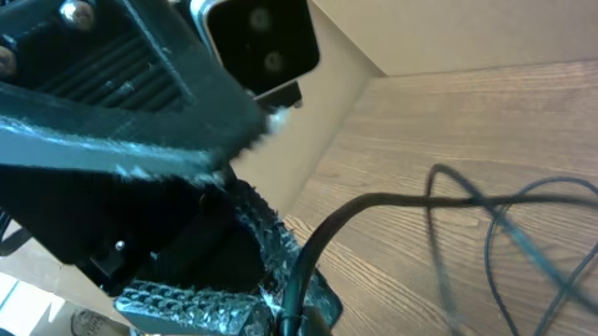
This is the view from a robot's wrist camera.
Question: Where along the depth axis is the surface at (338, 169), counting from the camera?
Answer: 87.2 cm

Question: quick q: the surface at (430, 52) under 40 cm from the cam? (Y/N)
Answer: N

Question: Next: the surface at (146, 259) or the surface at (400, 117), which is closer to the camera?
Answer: the surface at (146, 259)

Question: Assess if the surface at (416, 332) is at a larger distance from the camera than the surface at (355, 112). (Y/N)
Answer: N

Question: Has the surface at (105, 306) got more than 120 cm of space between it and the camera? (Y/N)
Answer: N

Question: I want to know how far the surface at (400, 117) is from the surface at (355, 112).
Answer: 16.9 cm

